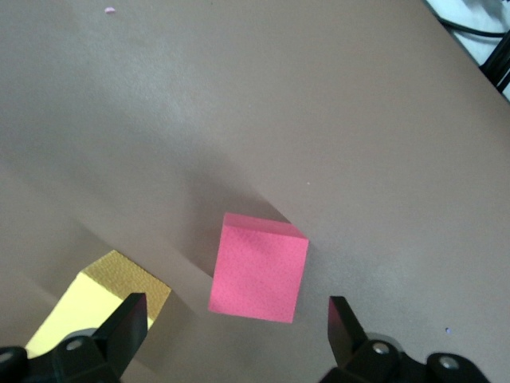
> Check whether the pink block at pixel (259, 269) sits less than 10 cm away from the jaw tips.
Yes
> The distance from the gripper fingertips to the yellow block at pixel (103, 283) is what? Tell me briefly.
Looks like 10.5 cm.
